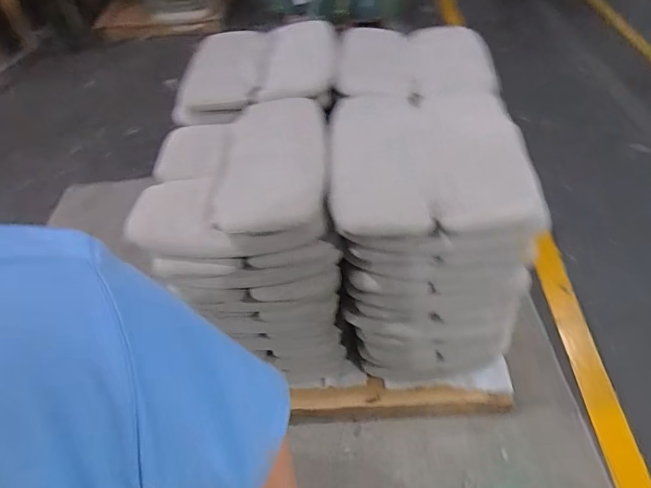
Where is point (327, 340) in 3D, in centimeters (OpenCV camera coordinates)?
(0.5, 27.7, 119.8)

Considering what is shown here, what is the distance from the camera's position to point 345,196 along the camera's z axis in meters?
0.855

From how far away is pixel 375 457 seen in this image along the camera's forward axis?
4.265 feet

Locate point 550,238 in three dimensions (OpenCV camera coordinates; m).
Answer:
(0.941, -0.021, 1.755)

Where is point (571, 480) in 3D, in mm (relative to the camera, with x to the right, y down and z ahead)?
(802, 771, 1363)

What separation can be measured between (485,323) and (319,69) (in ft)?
2.873

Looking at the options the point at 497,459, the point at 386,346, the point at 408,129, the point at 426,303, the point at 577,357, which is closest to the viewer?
the point at 408,129

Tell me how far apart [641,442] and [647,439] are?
1.01 inches

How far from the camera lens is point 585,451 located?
1.357m

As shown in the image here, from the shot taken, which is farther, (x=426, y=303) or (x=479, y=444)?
(x=479, y=444)

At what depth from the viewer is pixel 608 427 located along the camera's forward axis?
1481 millimetres

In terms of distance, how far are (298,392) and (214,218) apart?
0.703 metres

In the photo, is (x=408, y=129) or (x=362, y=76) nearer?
(x=408, y=129)

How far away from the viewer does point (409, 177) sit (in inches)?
33.70

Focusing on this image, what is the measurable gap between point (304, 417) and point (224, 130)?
3.054ft

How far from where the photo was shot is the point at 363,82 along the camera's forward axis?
1235 mm

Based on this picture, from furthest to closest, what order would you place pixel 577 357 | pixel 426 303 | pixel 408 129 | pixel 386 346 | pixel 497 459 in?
pixel 577 357, pixel 497 459, pixel 386 346, pixel 426 303, pixel 408 129

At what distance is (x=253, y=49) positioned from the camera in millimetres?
1302

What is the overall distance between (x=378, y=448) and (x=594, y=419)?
81.5 centimetres

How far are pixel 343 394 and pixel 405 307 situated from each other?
0.445 metres

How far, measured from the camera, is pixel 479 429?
1.336 meters

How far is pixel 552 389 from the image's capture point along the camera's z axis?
1419 mm

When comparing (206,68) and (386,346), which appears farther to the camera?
(206,68)
